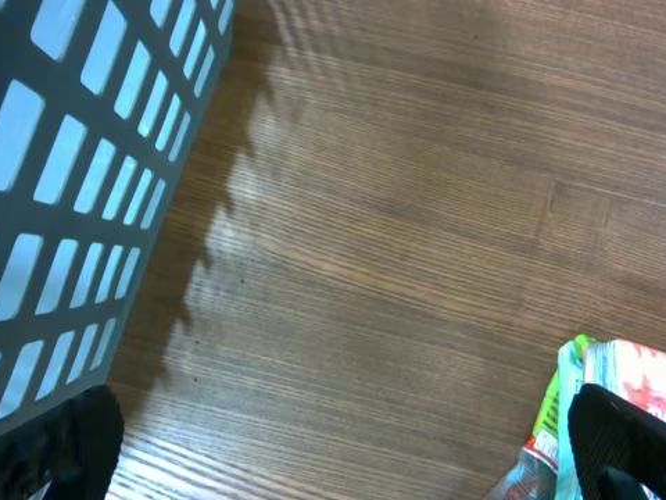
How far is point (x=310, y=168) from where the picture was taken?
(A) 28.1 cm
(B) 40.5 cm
(A)
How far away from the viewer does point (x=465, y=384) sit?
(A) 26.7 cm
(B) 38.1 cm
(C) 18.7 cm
(A)
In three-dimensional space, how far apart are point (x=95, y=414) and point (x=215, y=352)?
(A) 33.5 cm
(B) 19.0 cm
(B)
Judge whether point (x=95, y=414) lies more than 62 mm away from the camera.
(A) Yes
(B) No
(A)
